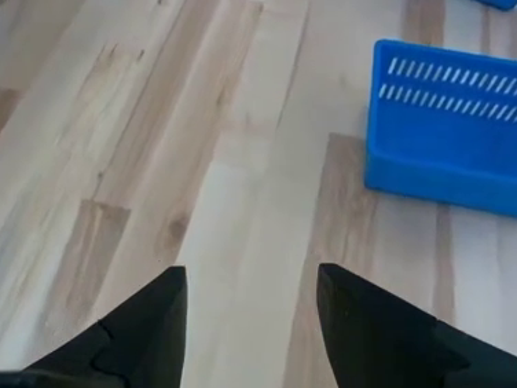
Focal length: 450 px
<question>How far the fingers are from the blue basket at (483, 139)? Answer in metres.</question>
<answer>0.352</answer>
